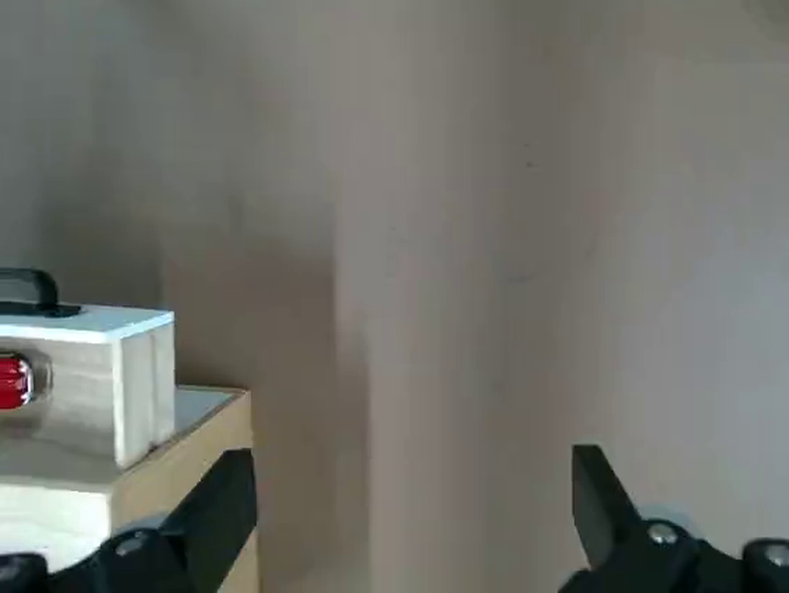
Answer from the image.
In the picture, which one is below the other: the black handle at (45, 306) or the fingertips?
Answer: In the picture, the fingertips are below the black handle at (45, 306).
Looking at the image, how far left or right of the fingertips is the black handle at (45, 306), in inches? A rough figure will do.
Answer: Probably 13 in left.
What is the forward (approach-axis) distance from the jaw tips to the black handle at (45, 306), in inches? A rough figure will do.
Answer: Approx. 11 in.
